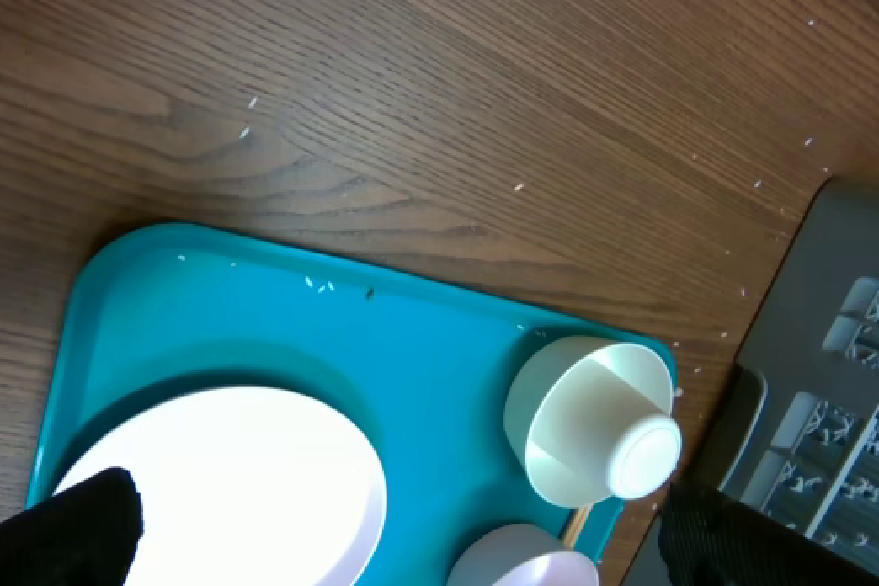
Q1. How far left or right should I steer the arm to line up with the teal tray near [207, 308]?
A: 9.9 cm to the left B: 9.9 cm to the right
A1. A

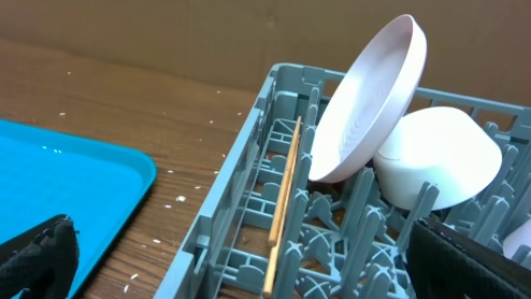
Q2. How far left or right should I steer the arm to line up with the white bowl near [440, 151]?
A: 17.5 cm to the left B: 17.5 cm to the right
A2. B

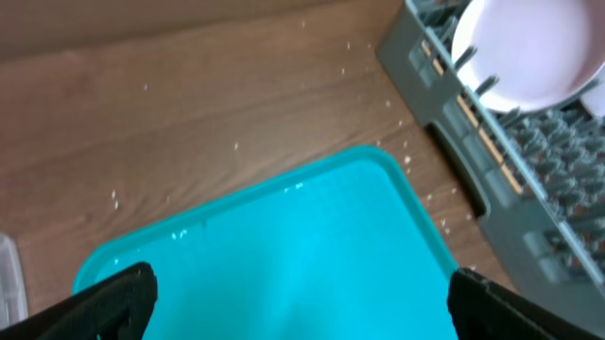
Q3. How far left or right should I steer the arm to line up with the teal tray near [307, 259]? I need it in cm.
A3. 0.5 cm to the right

